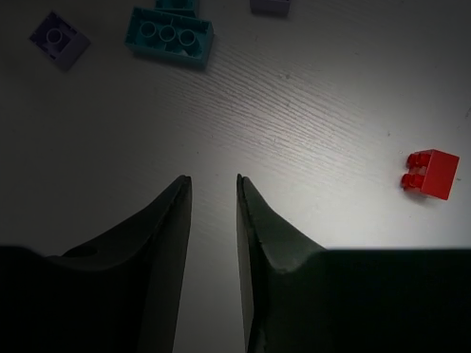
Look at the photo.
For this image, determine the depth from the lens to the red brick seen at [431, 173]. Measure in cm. 25.5 centimeters
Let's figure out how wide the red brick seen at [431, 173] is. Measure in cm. 3.7 centimeters
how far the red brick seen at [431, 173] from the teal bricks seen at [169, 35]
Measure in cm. 22.0 centimeters
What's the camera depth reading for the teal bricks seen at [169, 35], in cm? 29.8 centimeters
